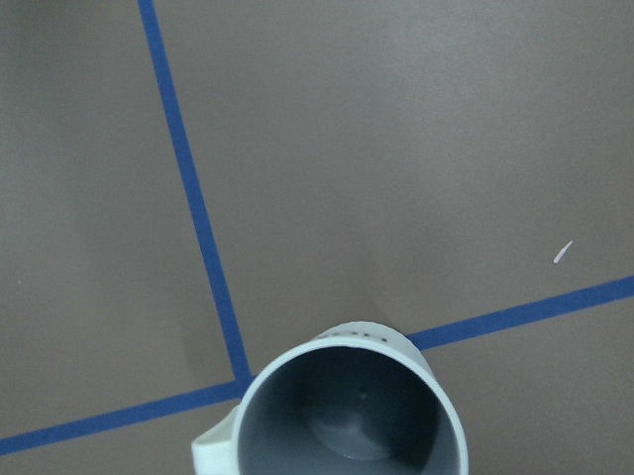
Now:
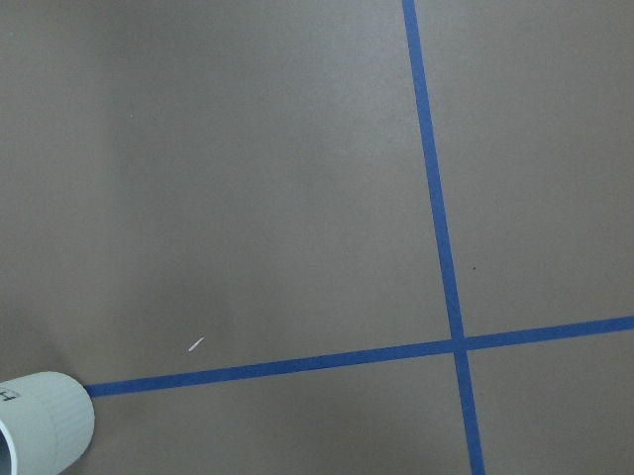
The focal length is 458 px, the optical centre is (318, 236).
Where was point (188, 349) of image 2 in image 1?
[553, 260]
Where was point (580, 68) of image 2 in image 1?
out of view
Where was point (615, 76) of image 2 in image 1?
out of view
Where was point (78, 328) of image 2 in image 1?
[377, 257]
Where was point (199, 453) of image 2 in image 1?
[601, 411]
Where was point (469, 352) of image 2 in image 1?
out of view
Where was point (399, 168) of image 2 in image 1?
out of view
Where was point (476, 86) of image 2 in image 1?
out of view
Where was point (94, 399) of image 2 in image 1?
[421, 353]
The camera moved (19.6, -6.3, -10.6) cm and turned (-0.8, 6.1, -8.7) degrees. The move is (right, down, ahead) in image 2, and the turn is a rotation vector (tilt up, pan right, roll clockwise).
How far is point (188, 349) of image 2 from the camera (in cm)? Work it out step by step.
In image 1: (553, 260)
Lens distortion: small
With the camera's turn undone = (553, 260) rotated by (0.8, -6.1, 8.7) degrees = (489, 283)
Parallax in x = 489 - 188 = 301 px
Pixels from centre = 489 - 318 = 171 px
Depth = (focal length × move right - pixels from centre × move ahead) / parallax = (458 × 19.6 - 171 × (-10.6)) / 301 = (8976.8 - (-1812.6)) / 301 = 10789.4 / 301 = 35.8 cm
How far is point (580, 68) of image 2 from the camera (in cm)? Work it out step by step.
In image 1: out of view, so can't triangulate
Depth ≈ 36.8 cm
